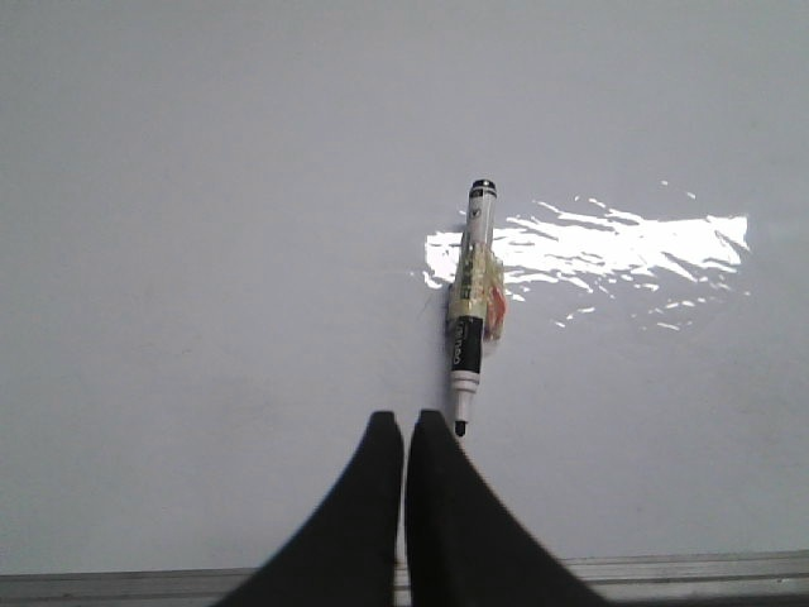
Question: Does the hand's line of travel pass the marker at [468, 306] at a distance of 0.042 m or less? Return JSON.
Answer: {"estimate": false}

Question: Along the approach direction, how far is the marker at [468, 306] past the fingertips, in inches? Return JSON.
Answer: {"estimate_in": 7.4}

